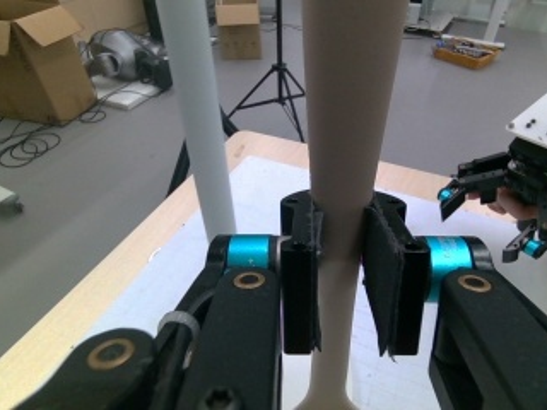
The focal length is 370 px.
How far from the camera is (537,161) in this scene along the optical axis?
352 mm

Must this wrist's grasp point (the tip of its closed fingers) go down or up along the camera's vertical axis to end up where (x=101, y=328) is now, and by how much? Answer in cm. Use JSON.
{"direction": "down", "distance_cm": 13.1}

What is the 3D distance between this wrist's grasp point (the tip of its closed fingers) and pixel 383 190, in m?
0.52

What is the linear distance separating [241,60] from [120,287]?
8.079 ft

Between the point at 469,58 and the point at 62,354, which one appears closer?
the point at 62,354

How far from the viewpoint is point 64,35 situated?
71.36 inches

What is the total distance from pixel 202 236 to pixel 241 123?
1.54 meters

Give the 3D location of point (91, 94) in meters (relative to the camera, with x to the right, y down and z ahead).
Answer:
(-1.006, -0.613, 2.143)

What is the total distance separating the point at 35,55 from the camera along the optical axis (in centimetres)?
178.3

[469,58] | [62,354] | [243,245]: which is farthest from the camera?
[469,58]

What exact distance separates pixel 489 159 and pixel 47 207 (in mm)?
1617

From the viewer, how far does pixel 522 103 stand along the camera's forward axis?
7.041 feet

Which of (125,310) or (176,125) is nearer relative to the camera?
(125,310)

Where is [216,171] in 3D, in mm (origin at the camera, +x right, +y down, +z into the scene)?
(-29, -17, 195)

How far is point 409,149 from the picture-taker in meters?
1.80

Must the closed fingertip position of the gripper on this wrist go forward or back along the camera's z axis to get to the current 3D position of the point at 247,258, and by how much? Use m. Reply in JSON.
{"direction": "back", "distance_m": 0.029}

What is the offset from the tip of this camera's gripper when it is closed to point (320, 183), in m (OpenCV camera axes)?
(-0.008, -0.013, -0.023)

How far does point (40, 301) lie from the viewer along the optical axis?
3.986ft

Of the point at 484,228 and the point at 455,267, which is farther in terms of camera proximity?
the point at 484,228

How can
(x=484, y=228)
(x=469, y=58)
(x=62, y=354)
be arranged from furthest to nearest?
(x=469, y=58) > (x=484, y=228) > (x=62, y=354)

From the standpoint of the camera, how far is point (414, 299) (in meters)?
0.08

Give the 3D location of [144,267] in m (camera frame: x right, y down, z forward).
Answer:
(-0.164, 0.080, 0.491)

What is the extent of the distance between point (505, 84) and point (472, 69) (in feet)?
0.94

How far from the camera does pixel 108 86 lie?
2272 millimetres

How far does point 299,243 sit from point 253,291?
0.051ft

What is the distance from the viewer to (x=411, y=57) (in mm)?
2734

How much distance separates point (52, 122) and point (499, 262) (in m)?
2.17
